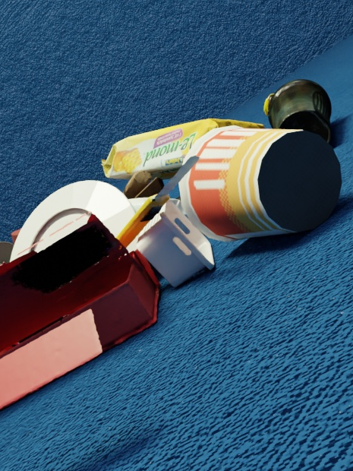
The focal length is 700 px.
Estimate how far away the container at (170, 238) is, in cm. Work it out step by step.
Endpoints: (159, 211), (214, 268)
True size ≈ 9.0 cm
Size in pixels = √((214 - 159)² + (268 - 211)²) = 79 px
Distance = focal length × true size / size in pixels = 700 × 9.0 / 79 = 79.7 cm
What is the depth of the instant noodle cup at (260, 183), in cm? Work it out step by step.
Endpoints: (179, 183), (341, 183)
True size ≈ 16.3 cm
Size in pixels = 341 - 179 = 162 px
Distance = focal length × true size / size in pixels = 700 × 16.3 / 162 = 70.4 cm
